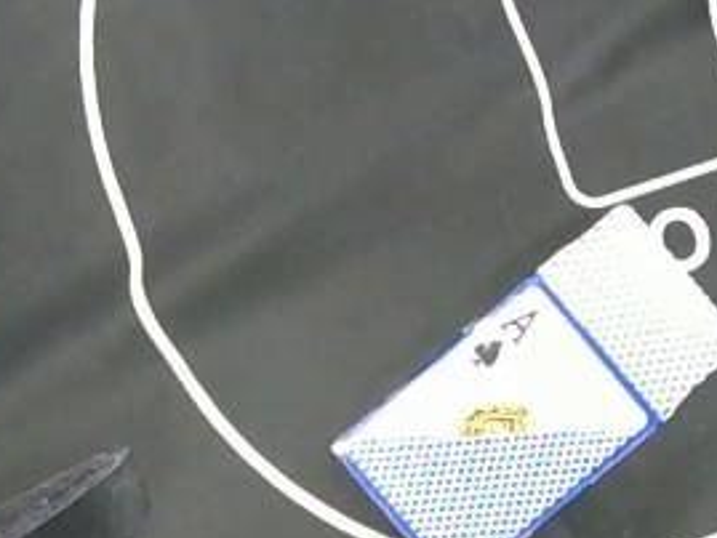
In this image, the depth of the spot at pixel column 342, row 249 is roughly 37 cm.
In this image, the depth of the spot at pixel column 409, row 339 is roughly 37 cm.
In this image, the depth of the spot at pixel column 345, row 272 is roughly 37 cm.
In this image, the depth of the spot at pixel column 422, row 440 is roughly 34 cm.
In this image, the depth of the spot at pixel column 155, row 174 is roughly 38 cm.
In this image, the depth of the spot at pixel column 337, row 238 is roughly 37 cm.
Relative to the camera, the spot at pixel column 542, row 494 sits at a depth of 34 cm.
